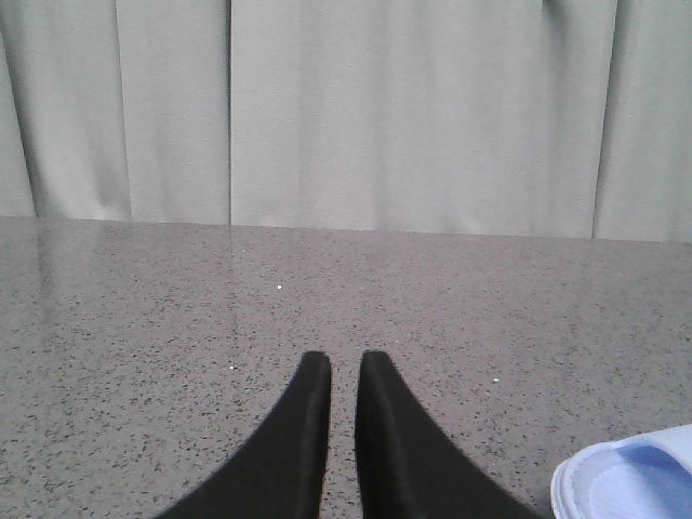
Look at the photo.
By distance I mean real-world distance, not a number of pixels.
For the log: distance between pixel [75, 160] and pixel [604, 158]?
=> 0.615 m
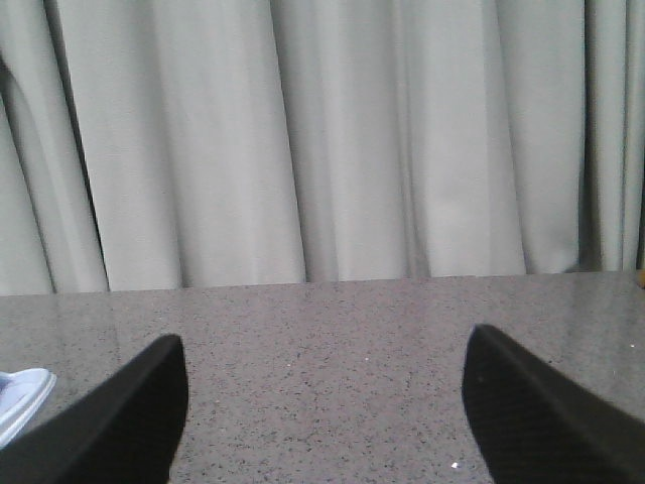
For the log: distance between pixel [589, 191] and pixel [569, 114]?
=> 0.114 m
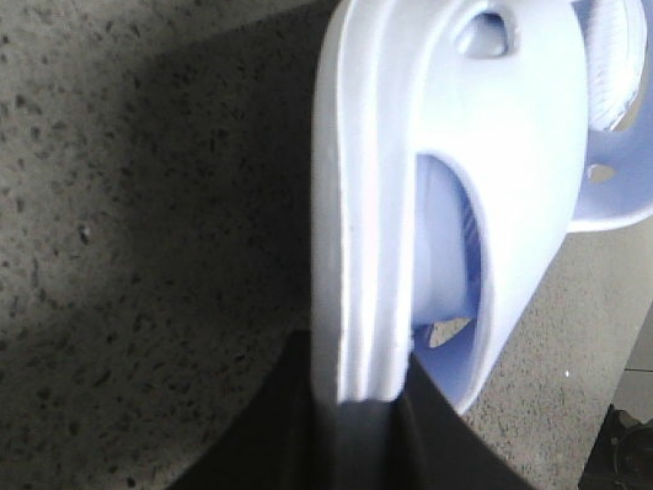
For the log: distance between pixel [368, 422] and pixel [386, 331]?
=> 0.014 m
